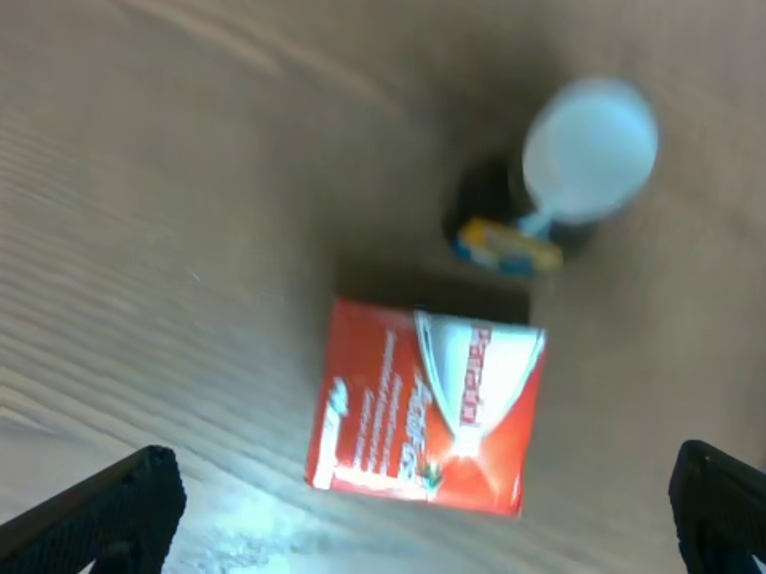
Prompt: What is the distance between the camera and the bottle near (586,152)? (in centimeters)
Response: 13.0 centimeters

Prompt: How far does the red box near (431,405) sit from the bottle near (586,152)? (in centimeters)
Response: 10.8 centimeters

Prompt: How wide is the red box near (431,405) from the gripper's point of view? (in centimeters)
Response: 8.2 centimeters

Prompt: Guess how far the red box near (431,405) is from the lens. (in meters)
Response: 0.195 meters

